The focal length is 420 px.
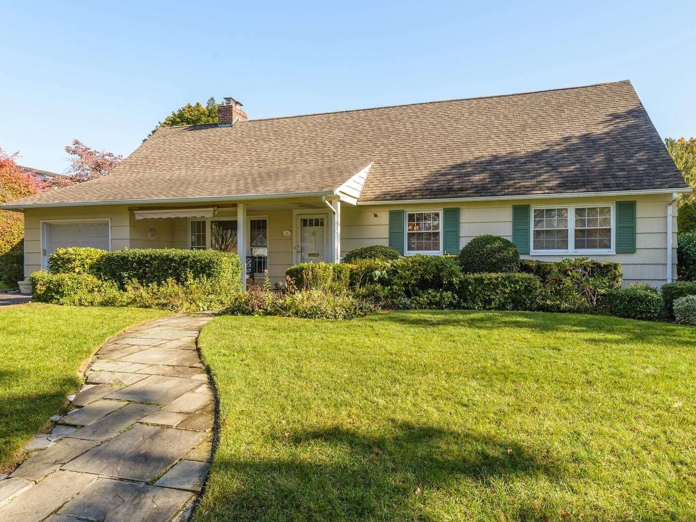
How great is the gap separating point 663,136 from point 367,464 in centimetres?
3496

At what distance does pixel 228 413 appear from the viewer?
10.8 ft

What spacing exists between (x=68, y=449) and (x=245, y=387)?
1357mm

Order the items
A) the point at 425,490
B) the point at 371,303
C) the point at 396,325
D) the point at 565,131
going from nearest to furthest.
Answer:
the point at 425,490
the point at 396,325
the point at 371,303
the point at 565,131

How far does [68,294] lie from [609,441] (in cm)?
1038

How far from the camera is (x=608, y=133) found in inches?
456

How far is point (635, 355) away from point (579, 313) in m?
3.48

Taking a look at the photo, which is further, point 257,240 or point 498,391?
point 257,240

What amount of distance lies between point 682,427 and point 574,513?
5.23 feet

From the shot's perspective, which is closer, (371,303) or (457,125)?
(371,303)

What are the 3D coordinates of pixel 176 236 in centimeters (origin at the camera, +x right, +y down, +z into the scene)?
(-575, -83, 1460)

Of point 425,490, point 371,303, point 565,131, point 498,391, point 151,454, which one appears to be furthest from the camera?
point 565,131

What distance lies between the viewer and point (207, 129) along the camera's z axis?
56.6 ft

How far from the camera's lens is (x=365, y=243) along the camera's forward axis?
12.1 m

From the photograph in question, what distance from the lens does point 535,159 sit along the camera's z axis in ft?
37.6

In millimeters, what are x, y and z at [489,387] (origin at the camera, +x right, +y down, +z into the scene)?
(1316, 1169, 3812)

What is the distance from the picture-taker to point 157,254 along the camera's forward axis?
994 cm

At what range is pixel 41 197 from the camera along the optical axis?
13.4 meters

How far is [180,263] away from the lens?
9.73 m

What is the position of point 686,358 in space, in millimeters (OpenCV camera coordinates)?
(3852, 1112, 4568)

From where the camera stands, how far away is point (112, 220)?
13175 mm

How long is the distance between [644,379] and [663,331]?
2.80 m

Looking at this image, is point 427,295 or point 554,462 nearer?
point 554,462
